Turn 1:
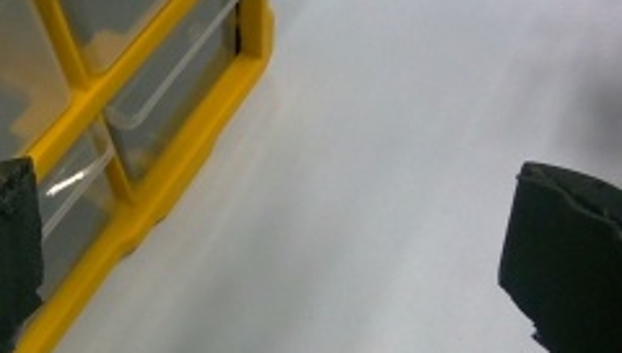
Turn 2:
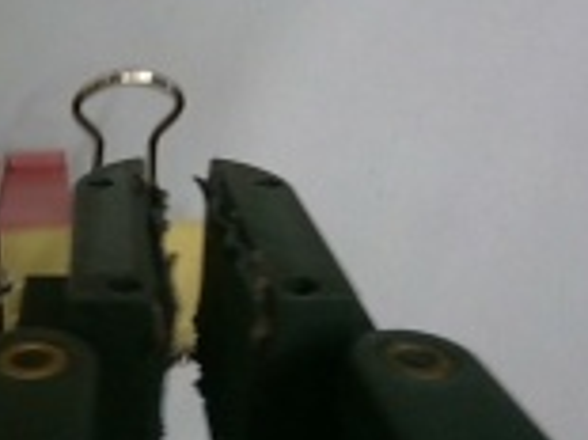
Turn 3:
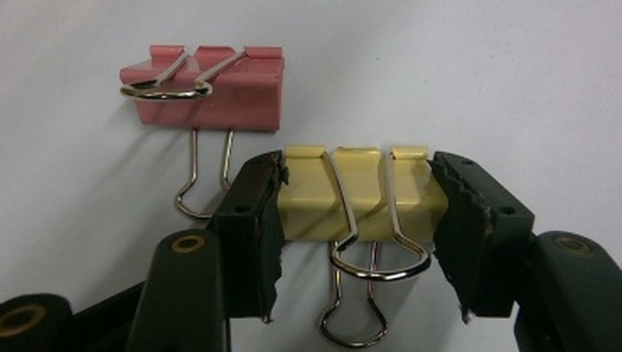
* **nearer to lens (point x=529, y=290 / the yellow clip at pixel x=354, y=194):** point x=529, y=290
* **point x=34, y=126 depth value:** 11.6 centimetres
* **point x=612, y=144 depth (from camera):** 11.7 centimetres
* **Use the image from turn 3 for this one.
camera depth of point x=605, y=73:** 12.4 centimetres
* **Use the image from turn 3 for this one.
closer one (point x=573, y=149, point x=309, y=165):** point x=309, y=165
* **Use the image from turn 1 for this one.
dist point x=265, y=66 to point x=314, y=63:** 3.9 centimetres
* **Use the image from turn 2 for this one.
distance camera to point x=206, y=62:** 18.0 centimetres
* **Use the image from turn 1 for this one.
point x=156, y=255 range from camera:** 30.1 centimetres
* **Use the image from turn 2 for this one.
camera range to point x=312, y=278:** 8.2 centimetres
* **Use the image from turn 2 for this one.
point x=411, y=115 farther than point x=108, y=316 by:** 11.6 centimetres
